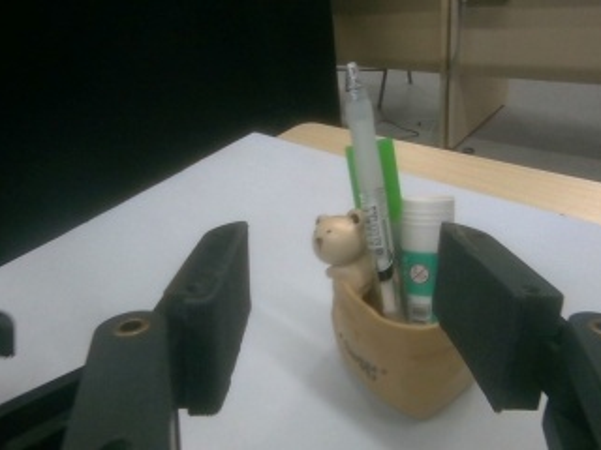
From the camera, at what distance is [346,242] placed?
7.51 inches

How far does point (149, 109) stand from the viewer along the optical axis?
879 mm

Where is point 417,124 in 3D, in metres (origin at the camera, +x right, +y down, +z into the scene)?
(0.537, -0.459, 1.857)

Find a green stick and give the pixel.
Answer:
[387, 173]

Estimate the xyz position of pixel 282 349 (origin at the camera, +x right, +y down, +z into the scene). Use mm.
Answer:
(-12, 82, 266)

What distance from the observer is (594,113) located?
1.713 m

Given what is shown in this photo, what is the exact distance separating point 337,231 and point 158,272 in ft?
0.713

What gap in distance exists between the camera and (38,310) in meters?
0.340

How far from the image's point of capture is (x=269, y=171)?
1.533 feet

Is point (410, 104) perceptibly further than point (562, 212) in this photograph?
Yes

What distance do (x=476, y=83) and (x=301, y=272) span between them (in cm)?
160.0

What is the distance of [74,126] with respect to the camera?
78.4 cm

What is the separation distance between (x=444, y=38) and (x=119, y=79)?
1.090 meters

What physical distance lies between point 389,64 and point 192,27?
0.954 metres

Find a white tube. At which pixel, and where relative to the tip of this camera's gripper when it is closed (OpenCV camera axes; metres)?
(423,250), offset (0.049, 0.004, 0.084)

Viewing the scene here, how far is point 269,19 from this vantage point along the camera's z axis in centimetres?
103.7

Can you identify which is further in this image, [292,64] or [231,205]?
[292,64]

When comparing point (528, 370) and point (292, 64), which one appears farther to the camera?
point (292, 64)

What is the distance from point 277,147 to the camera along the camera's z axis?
0.516 metres
